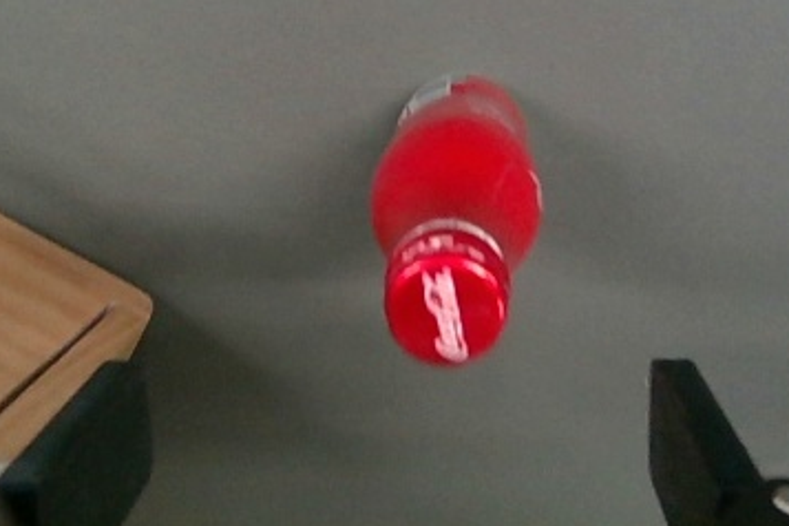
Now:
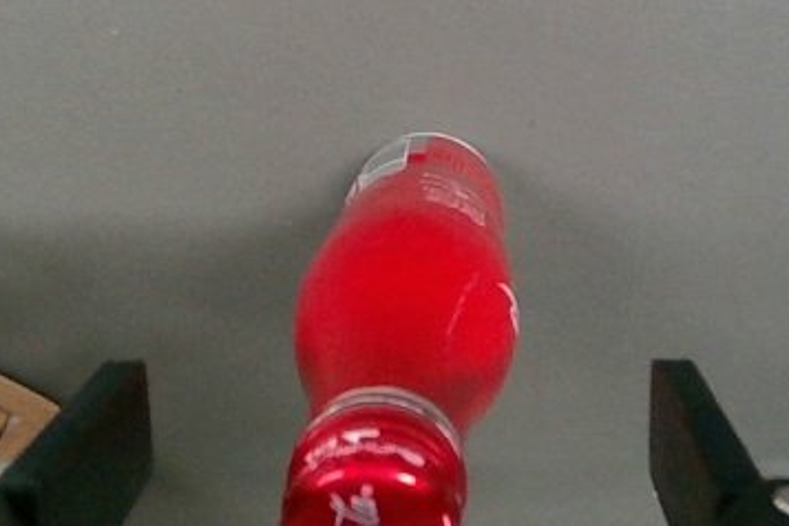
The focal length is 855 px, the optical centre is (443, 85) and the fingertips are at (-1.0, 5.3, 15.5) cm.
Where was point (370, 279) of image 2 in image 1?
[435, 159]
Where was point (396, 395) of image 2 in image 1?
[461, 223]
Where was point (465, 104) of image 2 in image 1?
[496, 49]
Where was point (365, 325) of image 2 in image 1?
[434, 184]
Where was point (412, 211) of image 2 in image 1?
[461, 116]
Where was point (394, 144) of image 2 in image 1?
[436, 80]
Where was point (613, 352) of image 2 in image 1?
[618, 265]
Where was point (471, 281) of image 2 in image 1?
[509, 165]
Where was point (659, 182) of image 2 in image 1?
[659, 119]
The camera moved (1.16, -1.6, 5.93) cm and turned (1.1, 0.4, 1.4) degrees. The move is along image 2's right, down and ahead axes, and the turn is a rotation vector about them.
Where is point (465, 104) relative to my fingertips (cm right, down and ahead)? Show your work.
Match in image 1: (496, 49)
Lens distortion: small
Corrected for the turn = (496, 49) rotated by (-1.1, -0.4, -1.4) degrees = (489, 64)
Shift in y = 64 - 104 = -40 px
Pixels from centre = 64 - 85 = -21 px
Depth = (focal length * move down - pixels from centre * move ahead) / shift = (855 * (-1.6) - (-21) * 5.93) / (-40) = (-1368 - (-124.53)) / (-40) = -1243.47 / (-40) = 31.1 cm
Right of the camera = (x - centre x) * depth / focal length = (465 - 443) * 31.1 / 855 = 0.8 cm
Down from the camera = (y - centre y) * depth / focal length = (104 - 85) * 31.1 / 855 = 0.7 cm
From the fingertips = (right, down, depth) - fingertips = (0.8, 0.7, 31.1) - (-1.0, 5.3, 15.5) = (1.8, -4.6, 15.6) cm
If I closed now, would that point be between the fingertips? no
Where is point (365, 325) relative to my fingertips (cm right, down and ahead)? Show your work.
Match in image 1: (434, 184)
Lens distortion: small
Corrected for the turn = (434, 184) rotated by (-1.1, -0.4, -1.4) degrees = (431, 201)
Shift in y = 201 - 325 = -124 px
Pixels from centre = 201 - 85 = 116 px
Depth = (focal length * move down - pixels from centre * move ahead) / shift = (855 * (-1.6) - 116 * 5.93) / (-124) = (-1368 - 687.88) / (-124) = -2055.88 / (-124) = 16.6 cm
Right of the camera = (x - centre x) * depth / focal length = (365 - 443) * 16.6 / 855 = -1.5 cm
Down from the camera = (y - centre y) * depth / focal length = (325 - 85) * 16.6 / 855 = 4.7 cm
From the fingertips = (right, down, depth) - fingertips = (-1.5, 4.7, 16.6) - (-1.0, 5.3, 15.5) = (-0.5, -0.6, 1.1) cm
If I closed now, would that point be between the fingertips? maybe
